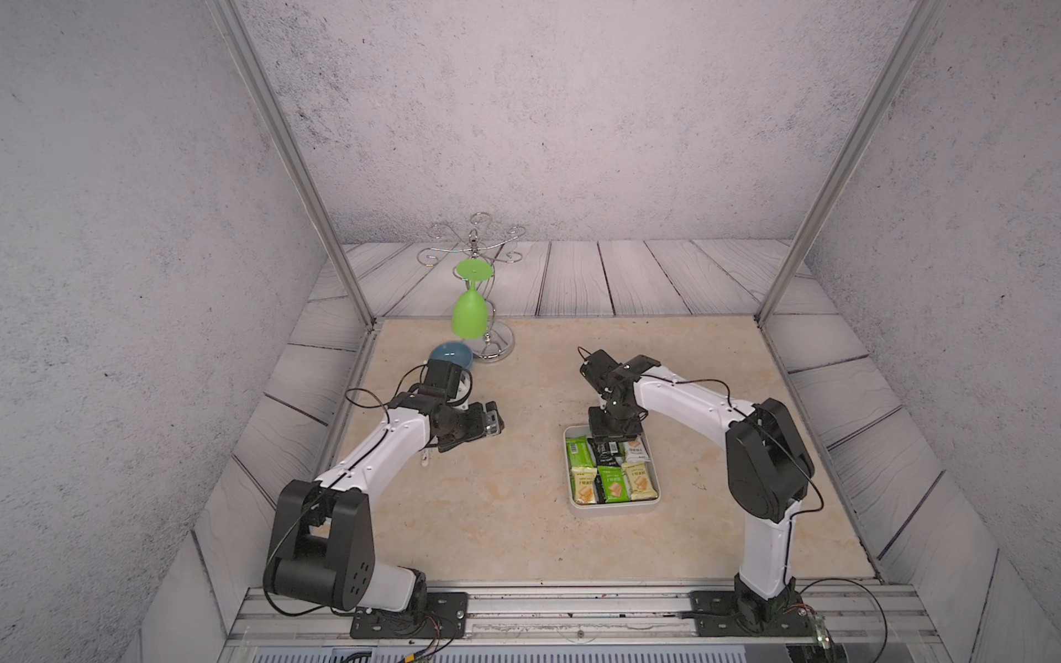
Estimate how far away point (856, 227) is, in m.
0.905
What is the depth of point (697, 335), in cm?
119.9
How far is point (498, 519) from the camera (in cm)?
86.0
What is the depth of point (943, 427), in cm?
71.5
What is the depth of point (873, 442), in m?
0.873
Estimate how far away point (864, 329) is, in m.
0.887
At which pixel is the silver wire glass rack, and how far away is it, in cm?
(497, 344), 122.1 cm
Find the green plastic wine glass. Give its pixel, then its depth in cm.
(469, 317), 90.9 cm
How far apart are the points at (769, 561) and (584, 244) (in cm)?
78.9
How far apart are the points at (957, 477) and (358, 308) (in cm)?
136.7
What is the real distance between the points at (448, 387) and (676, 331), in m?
0.742
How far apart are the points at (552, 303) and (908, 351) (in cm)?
81.0
